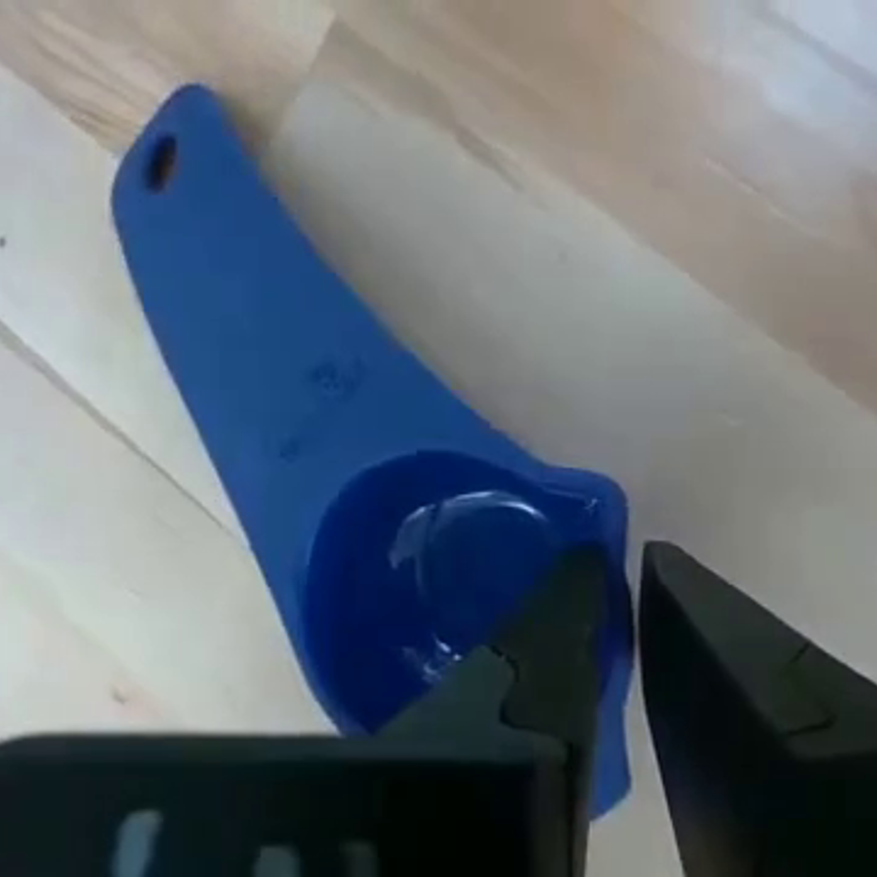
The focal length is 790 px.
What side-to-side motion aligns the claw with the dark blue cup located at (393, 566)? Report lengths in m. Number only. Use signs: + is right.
-0.033
